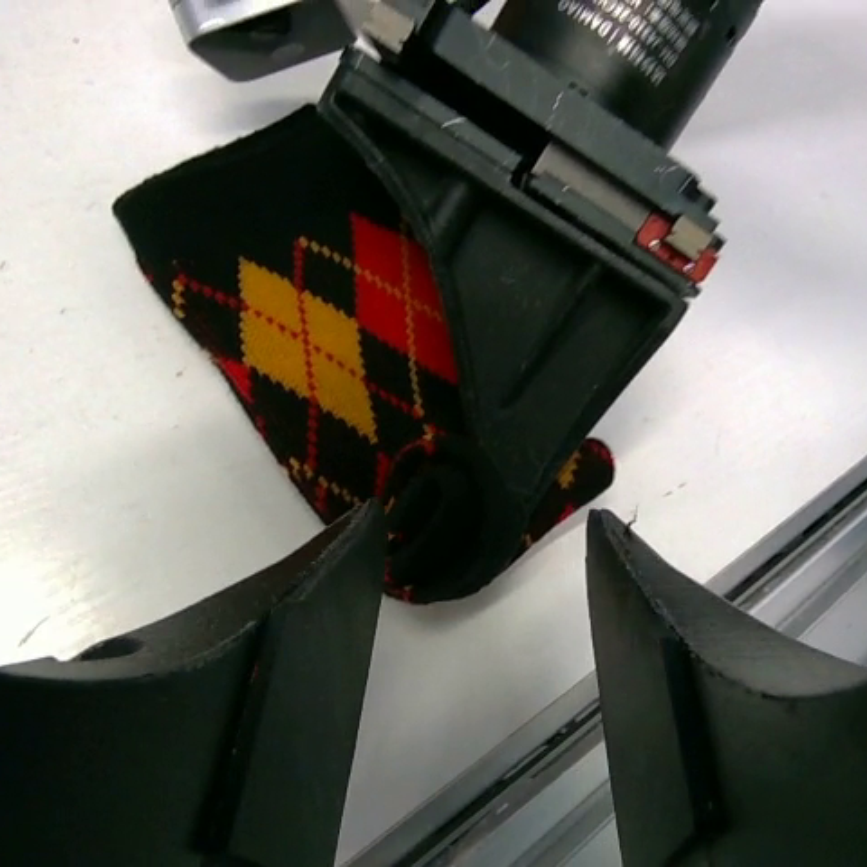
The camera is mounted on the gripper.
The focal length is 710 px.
- Are the gripper fingertips closer than 210 millimetres to the argyle sock at (297, 326)? (Y/N)
- Y
